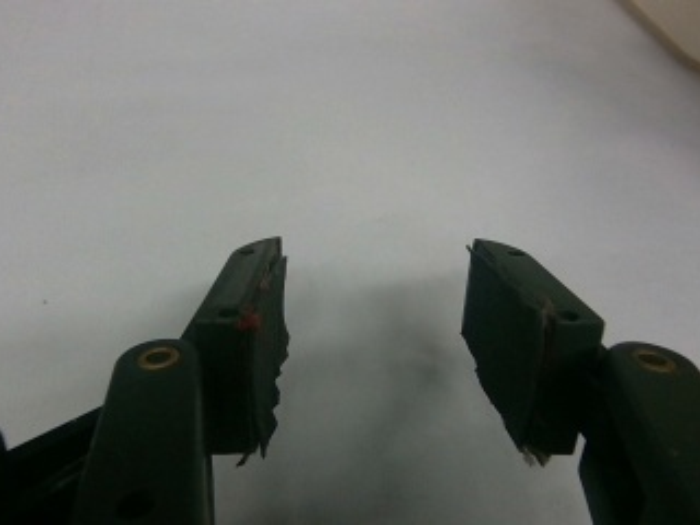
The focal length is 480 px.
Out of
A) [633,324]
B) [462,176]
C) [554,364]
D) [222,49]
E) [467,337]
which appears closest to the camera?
[554,364]

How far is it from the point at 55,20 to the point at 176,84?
0.07 metres

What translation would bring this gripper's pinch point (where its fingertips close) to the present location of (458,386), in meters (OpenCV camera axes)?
(0.021, 0.023, 0.005)

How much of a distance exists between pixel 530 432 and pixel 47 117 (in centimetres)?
17.7

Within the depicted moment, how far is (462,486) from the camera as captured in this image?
0.11 m

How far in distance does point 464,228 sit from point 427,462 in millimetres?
69

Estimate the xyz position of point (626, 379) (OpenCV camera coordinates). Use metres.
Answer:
(0.037, 0.016, 0.064)

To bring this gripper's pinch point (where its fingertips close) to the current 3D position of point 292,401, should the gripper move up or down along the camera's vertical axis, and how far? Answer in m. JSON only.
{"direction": "down", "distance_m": 0.026}

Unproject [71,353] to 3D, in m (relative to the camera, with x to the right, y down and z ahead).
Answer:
(-0.070, 0.023, 0.117)

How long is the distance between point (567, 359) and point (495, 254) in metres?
0.03

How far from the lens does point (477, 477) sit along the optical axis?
108 mm

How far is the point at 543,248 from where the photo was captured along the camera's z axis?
0.14 m

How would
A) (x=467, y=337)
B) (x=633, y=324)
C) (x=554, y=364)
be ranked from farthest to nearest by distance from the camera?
(x=633, y=324), (x=467, y=337), (x=554, y=364)

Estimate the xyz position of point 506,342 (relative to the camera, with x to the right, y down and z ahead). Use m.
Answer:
(0.027, 0.014, 0.083)

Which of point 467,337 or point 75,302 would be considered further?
point 75,302

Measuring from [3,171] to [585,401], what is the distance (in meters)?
0.17

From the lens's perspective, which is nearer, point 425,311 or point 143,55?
point 425,311

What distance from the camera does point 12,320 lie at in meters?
0.12

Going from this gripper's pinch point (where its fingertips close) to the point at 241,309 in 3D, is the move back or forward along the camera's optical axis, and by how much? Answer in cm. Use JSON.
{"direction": "back", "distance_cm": 4.2}

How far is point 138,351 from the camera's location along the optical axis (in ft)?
0.22

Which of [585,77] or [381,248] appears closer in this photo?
[381,248]

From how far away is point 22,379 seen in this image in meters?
0.11

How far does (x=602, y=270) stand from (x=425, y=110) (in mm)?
80

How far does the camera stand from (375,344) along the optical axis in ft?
0.41

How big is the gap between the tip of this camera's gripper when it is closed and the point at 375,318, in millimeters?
16

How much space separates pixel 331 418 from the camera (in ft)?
0.37

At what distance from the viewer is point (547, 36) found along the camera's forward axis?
202mm
